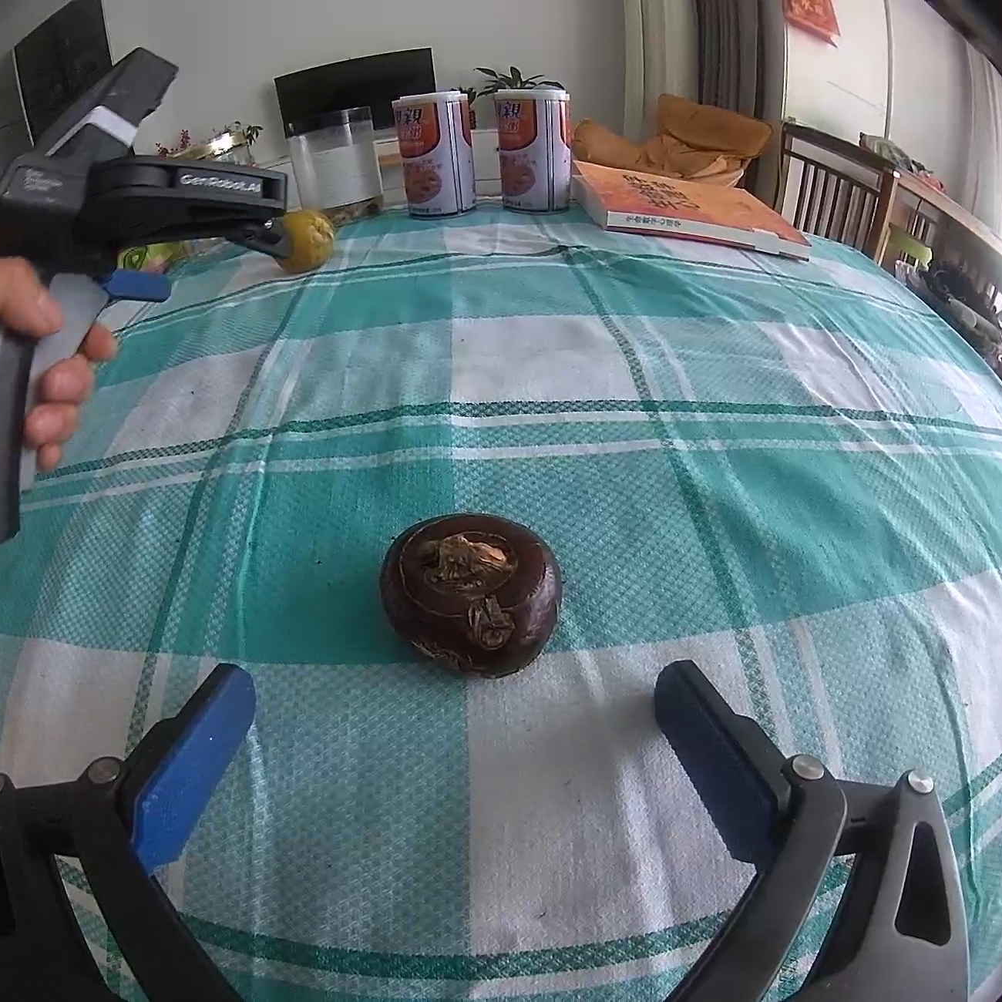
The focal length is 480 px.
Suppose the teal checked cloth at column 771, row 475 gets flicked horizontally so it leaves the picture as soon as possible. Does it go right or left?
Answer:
right
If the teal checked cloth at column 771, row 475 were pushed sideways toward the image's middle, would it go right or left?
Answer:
left
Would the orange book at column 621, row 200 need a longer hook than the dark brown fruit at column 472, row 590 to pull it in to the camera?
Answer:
yes
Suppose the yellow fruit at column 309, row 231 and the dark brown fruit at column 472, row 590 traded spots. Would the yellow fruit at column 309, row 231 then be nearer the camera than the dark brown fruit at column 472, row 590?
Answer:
yes
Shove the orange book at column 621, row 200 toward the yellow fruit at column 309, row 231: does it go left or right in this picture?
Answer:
left
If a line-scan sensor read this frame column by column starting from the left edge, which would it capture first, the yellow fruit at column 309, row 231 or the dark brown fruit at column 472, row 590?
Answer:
the yellow fruit
